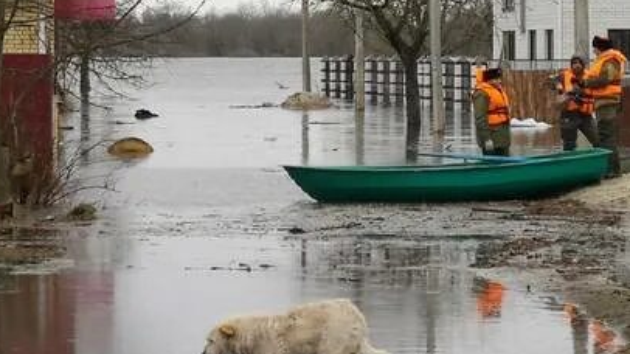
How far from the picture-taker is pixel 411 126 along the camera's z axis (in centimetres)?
5560

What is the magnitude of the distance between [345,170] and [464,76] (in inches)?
1769

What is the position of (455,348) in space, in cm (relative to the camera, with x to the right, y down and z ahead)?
(97, 119, 1442)

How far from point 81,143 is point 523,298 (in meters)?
27.5

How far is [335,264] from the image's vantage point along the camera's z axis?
20308 millimetres

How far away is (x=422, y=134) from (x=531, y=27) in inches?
681

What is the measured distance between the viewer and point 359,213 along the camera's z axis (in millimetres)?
26461

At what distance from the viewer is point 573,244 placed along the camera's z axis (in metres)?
22.0

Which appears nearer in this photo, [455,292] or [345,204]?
[455,292]

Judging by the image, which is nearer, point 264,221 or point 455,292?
point 455,292

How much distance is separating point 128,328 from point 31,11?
14757 mm

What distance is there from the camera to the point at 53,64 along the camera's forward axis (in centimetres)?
2994

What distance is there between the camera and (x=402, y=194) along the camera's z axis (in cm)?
2738

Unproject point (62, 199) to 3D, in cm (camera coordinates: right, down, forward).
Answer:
(-358, 32, 3001)

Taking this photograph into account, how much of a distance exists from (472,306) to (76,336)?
332cm

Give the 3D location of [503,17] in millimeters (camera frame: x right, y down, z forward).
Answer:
(6559, -5538, 72262)

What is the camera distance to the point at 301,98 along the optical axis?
248 feet

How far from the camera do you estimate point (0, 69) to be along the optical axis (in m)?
28.4

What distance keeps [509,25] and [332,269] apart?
2062 inches

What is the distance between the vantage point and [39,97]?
33.1 m
